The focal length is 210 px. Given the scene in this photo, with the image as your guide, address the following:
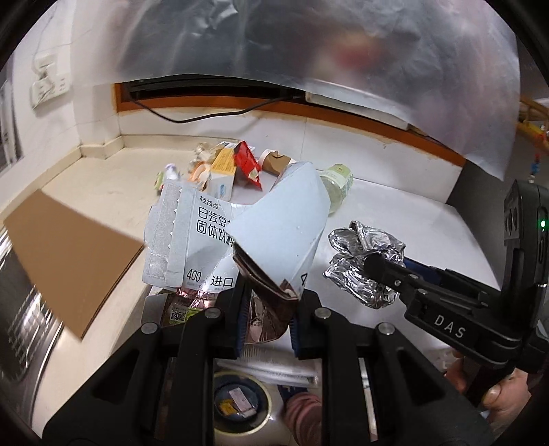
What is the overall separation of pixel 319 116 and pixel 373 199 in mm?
225

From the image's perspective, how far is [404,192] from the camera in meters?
0.49

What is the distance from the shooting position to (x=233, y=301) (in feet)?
0.29

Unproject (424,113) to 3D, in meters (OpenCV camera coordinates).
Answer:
(0.320, -0.216, 0.312)

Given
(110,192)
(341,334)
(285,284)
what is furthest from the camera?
(110,192)

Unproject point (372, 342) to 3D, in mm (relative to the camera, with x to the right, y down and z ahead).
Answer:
(38, 47, 63)

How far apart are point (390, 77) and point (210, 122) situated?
16.33 inches

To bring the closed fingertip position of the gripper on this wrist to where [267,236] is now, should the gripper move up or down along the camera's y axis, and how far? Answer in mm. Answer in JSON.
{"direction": "up", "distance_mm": 26}

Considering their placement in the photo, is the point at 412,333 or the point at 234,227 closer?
the point at 234,227

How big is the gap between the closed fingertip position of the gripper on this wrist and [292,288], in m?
0.04

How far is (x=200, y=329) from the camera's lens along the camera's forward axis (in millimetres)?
66

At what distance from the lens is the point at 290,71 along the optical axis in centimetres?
33.4

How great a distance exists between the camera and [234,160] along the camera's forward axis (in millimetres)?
370

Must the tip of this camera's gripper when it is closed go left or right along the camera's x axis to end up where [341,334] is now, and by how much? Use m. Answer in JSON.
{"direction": "right", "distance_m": 0.025}

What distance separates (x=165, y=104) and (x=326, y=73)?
398 millimetres

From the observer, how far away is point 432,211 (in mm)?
437

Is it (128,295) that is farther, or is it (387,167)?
(387,167)

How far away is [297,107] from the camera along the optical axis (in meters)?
0.41

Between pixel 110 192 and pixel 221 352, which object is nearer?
pixel 221 352

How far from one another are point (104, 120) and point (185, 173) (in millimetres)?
354

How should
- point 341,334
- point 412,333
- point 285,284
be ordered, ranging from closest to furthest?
1. point 341,334
2. point 285,284
3. point 412,333

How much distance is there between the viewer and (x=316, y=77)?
1.088ft

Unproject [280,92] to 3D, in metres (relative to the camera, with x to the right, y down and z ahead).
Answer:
(0.023, -0.277, 0.409)

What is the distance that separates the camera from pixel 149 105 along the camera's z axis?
0.45 metres

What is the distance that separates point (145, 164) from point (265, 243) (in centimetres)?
52.7

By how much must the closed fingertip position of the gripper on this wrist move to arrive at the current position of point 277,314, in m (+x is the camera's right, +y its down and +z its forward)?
(0.004, 0.013, -0.033)

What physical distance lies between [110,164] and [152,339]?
618mm
